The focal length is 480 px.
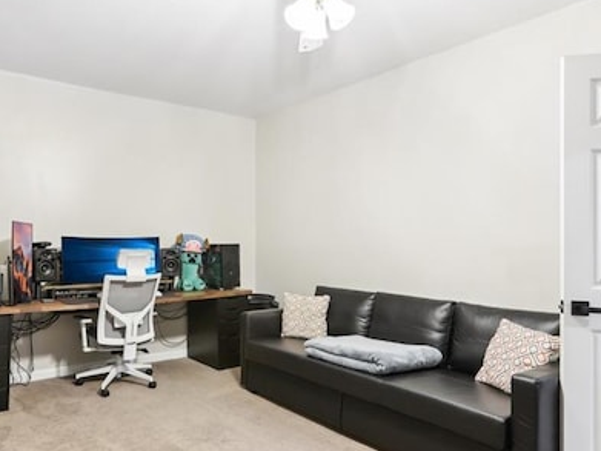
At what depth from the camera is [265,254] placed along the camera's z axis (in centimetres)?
525

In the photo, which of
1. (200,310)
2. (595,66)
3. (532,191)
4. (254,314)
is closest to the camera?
(595,66)

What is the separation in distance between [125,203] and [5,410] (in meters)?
2.02

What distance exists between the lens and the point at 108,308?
3569 millimetres

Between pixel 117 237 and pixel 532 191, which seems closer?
pixel 532 191

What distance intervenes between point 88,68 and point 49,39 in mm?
572

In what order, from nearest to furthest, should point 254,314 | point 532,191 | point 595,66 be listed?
point 595,66 < point 532,191 < point 254,314

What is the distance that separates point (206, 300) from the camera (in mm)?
4572

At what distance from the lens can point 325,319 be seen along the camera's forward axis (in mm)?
3957

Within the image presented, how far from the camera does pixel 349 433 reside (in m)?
2.98

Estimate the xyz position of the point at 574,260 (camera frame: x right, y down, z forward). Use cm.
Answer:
(121, 16, 233)

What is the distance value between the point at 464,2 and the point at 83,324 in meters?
3.41

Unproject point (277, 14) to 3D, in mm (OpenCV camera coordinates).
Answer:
(-153, -1276, 2974)

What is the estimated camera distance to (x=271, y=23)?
10.1 ft

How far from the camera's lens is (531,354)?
2.64 meters

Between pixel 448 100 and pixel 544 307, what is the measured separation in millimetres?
1535

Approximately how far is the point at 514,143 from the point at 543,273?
0.83 metres

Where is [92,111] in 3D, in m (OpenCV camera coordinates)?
(-1.90, -1.04, 4.25)

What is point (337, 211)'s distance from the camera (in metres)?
4.44

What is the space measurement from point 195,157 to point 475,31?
2.81 meters

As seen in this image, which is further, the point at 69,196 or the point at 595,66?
the point at 69,196

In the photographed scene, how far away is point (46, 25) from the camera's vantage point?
9.68 ft

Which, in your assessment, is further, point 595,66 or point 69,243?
point 69,243
